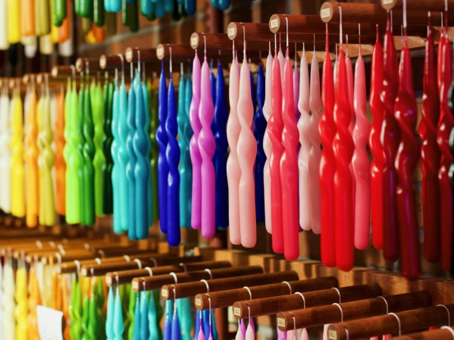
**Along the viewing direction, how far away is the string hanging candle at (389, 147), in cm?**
106.1

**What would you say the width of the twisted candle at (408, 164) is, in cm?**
2.1

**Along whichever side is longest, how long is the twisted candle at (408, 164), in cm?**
25.6

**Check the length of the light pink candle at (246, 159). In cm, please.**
23.8

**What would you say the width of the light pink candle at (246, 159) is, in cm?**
1.9

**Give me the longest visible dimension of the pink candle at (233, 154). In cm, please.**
22.2

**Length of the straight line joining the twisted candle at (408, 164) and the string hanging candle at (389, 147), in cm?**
2.7

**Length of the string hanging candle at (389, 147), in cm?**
24.9

